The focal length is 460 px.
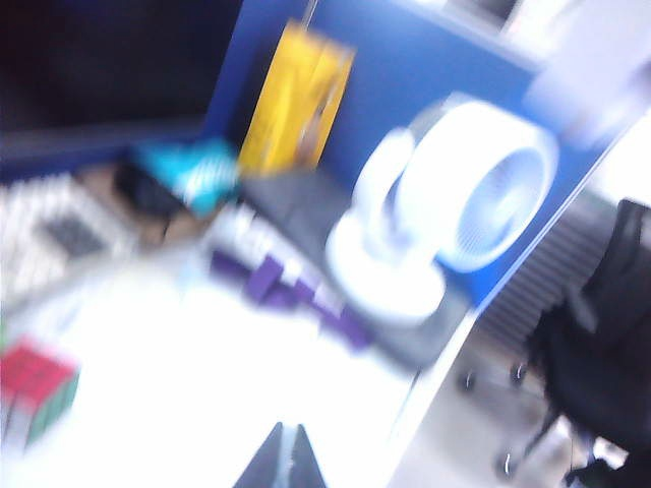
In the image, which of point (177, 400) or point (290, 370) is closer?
point (177, 400)

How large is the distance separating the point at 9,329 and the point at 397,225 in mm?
473

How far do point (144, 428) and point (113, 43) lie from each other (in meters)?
0.369

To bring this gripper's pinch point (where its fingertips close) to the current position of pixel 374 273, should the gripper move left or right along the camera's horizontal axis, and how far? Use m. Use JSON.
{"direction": "right", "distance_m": 0.068}

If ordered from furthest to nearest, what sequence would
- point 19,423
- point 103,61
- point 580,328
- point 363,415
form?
point 580,328 → point 363,415 → point 103,61 → point 19,423

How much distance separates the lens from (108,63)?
44.5 cm

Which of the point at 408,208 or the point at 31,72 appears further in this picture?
the point at 408,208

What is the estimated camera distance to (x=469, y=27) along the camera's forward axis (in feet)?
2.556

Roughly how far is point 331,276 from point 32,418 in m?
0.412

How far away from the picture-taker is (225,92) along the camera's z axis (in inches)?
33.83

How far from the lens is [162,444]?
44.4 cm

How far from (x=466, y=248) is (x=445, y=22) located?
0.423 m

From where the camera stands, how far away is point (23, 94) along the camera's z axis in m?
0.395

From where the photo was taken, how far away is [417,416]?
0.612 metres

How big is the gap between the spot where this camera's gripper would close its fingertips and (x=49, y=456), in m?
0.406

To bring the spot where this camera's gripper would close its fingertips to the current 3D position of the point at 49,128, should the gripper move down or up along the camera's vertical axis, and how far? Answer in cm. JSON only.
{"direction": "up", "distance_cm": 14.9}

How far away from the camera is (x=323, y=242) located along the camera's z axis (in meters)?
0.727

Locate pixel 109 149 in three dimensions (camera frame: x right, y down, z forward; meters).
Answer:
(-0.341, -0.145, 0.704)

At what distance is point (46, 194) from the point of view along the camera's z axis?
1.905 ft

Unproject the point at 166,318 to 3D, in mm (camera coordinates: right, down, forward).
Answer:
(-204, 89, 562)

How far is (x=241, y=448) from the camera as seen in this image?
475 mm

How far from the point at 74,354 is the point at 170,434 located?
0.424 feet

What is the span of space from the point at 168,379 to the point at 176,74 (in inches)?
13.43

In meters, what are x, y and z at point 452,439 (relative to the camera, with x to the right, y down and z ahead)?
(0.424, 0.701, 1.670)

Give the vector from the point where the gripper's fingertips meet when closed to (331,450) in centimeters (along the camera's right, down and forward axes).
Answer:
(0.6, 19.3, 42.4)

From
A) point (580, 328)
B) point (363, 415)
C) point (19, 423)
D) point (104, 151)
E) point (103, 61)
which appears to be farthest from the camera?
point (580, 328)

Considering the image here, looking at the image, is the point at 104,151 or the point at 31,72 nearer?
the point at 31,72
